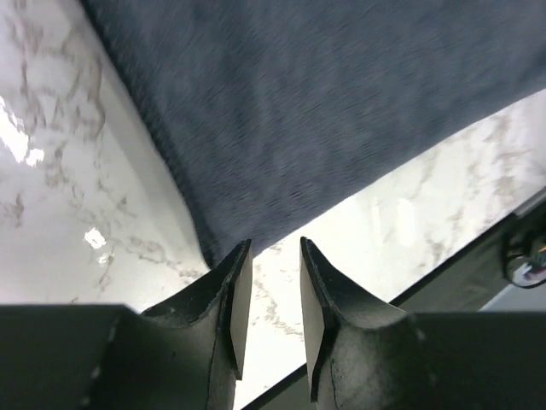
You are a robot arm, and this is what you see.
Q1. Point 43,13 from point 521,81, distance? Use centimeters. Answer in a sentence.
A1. As the crow flies, point 43,13 to point 521,81 is 28 cm.

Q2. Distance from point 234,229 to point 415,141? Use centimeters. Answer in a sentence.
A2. Measured point to point, point 415,141 and point 234,229 are 13 cm apart.

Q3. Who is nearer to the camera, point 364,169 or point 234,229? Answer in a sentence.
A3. From the camera's viewpoint, the closer of point 364,169 and point 234,229 is point 234,229.

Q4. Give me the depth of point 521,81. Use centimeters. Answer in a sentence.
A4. Looking through the camera, point 521,81 is about 23 cm away.

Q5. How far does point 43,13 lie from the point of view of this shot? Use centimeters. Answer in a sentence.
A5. Point 43,13 appears at a camera distance of 12 cm.

